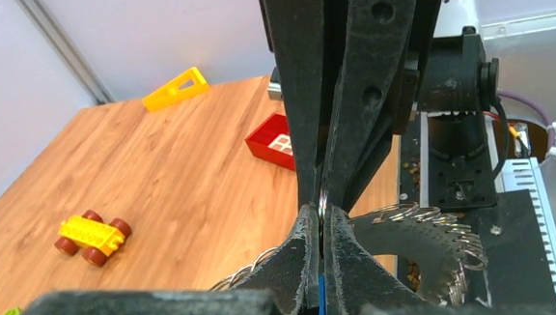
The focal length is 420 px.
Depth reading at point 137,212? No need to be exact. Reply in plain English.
Point 137,212 has a depth from the camera of 617 millimeters.
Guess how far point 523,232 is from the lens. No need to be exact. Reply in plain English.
Point 523,232 is at a depth of 372 millimeters.
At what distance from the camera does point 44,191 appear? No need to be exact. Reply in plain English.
Measured from the camera, point 44,191 is 749 millimeters away.
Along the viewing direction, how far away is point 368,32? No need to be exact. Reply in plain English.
The distance from the camera to point 368,32 is 145 millimeters.
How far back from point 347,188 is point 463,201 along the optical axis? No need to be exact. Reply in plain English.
From the camera, point 463,201 is more distant than point 347,188 by 240 millimeters.
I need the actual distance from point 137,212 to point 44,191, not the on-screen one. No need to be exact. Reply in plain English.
From point 137,212 to point 44,191 it is 235 millimeters.
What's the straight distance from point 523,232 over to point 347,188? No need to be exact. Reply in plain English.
The direct distance between point 523,232 and point 347,188 works out to 289 millimeters.
